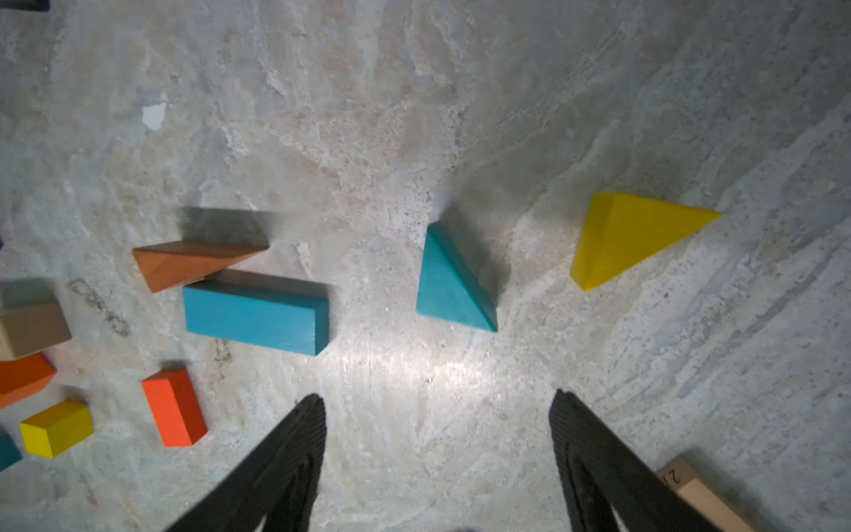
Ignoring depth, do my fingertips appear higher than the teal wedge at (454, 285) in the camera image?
No
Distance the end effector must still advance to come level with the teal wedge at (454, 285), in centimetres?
6.4 centimetres
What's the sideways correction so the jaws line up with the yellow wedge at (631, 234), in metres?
Right 0.080 metres
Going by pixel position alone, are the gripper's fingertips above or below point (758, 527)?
Above
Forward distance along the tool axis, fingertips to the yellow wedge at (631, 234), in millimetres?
52 millimetres
